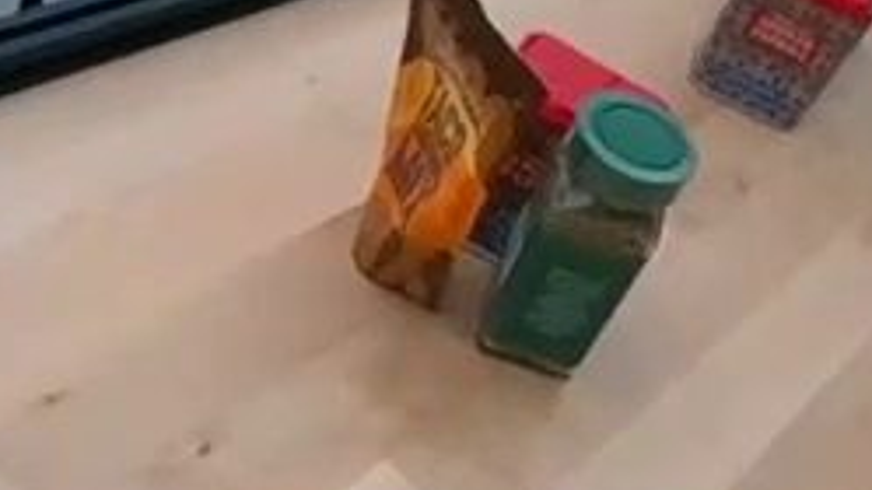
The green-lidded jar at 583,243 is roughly 1.8 inches across.
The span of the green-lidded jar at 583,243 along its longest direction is 4.3 inches.
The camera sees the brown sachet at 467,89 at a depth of 14.9 inches.
